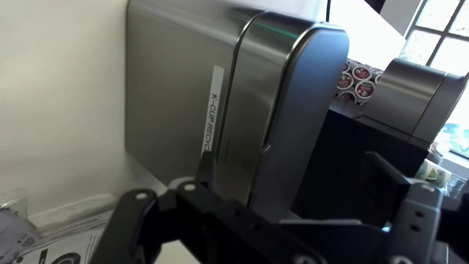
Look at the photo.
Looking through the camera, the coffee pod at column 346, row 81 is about 729 mm away.
